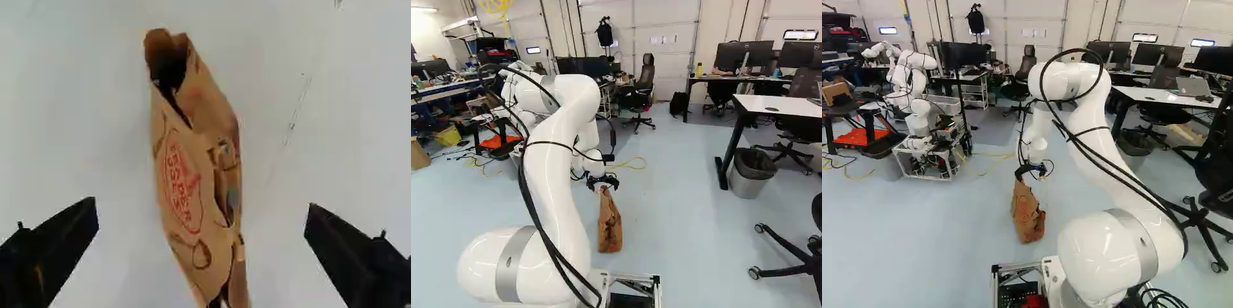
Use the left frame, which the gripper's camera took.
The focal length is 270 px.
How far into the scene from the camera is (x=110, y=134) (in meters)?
0.630

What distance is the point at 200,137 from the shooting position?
306 millimetres

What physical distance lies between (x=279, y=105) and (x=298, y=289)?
44.8cm

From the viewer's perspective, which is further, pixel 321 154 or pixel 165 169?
pixel 321 154

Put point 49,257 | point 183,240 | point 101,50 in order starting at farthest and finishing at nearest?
point 101,50
point 183,240
point 49,257

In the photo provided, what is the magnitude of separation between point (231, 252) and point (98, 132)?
454mm

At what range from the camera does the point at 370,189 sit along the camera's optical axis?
64.8 cm

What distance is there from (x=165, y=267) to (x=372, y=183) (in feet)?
1.765

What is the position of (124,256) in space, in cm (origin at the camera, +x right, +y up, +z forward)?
(-20.0, -25.0, 65.3)

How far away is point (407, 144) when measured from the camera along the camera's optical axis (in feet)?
2.102

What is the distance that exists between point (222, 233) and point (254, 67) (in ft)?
1.411

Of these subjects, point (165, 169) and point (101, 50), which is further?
point (101, 50)

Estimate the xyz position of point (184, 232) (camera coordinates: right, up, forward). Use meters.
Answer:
(-0.038, -0.140, 0.484)

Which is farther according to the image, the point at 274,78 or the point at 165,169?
the point at 274,78

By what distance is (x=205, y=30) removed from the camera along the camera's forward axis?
24.27 inches

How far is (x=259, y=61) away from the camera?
62.4 centimetres

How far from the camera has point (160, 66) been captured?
29.7 cm

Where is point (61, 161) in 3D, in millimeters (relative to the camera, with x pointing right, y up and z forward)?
(-346, -17, 635)

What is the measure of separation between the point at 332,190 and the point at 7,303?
66.5cm

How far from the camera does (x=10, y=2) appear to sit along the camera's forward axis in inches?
23.79

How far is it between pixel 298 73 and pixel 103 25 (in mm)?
469

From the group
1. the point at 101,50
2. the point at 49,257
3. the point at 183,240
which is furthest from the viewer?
the point at 101,50

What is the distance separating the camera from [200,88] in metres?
0.335
